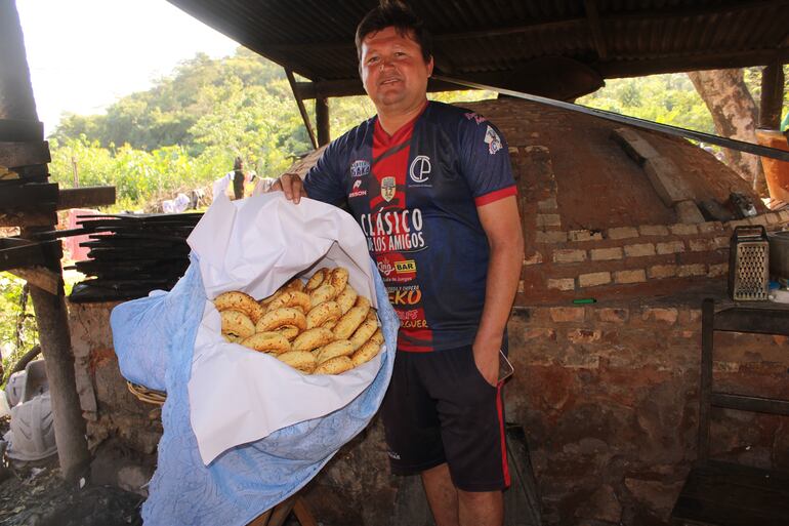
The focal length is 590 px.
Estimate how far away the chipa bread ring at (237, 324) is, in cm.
163.8
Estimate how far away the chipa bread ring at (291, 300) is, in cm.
176.1
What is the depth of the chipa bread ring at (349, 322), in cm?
176.8
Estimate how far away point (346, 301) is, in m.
1.841
